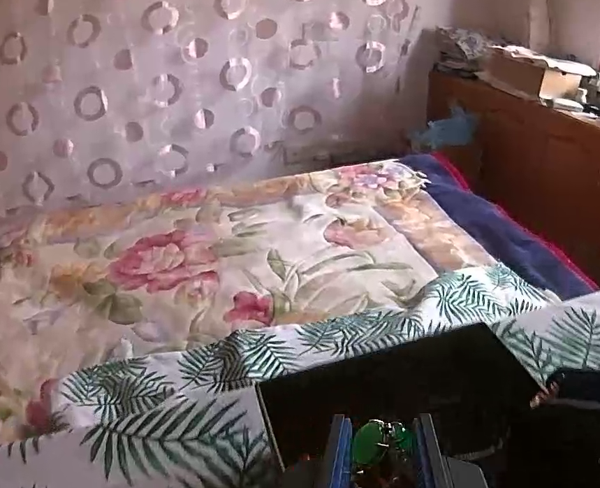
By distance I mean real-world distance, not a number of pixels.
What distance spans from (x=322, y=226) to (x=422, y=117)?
134.9cm

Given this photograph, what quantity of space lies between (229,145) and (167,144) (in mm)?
283

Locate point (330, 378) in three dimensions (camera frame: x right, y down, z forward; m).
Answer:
(0.013, 0.063, 0.195)

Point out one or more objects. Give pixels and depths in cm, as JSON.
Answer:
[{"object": "floral quilt", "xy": [216, 264], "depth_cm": 92.0}, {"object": "palm-leaf cloth", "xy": [105, 461], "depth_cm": 21.4}, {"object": "box", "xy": [398, 382], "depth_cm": 20.4}]

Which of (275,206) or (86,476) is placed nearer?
(86,476)

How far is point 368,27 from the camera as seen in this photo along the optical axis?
181.1 cm

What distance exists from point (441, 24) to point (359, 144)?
0.766 metres

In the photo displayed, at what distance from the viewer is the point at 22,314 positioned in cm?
77.5

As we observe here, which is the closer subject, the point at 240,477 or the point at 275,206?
the point at 240,477

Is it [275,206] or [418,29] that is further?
[418,29]

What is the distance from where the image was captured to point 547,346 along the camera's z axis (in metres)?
0.265

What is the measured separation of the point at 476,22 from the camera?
6.291 feet

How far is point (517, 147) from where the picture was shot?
61.29 inches

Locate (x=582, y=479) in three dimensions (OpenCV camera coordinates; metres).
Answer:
(0.118, 0.097, 0.133)

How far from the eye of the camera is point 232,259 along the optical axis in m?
0.938

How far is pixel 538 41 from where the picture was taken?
1.648m

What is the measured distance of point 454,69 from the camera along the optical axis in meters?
1.911

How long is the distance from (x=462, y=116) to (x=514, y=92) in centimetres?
27.2
